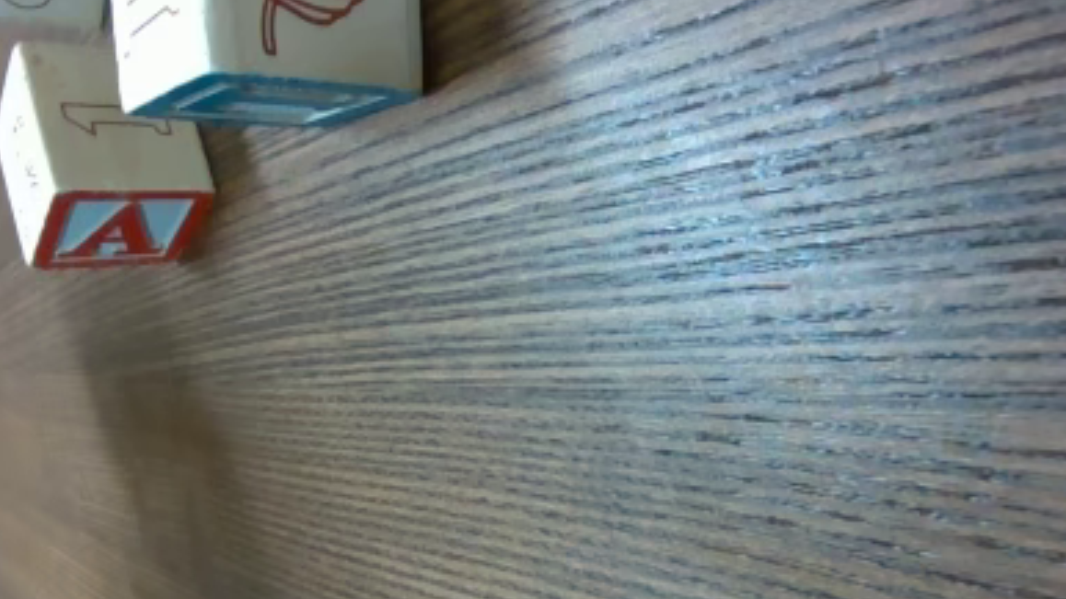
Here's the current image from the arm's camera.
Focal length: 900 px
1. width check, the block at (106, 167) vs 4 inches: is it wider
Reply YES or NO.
NO.
